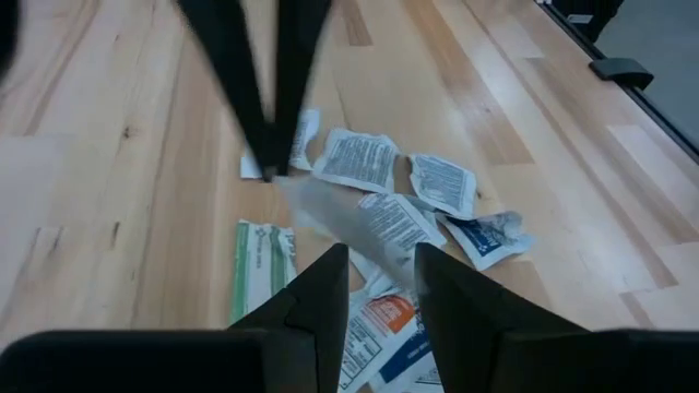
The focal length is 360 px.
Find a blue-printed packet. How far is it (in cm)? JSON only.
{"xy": [492, 239], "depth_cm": 20.3}
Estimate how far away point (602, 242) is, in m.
0.219
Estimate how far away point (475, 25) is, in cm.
37.9
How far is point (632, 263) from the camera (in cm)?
21.2
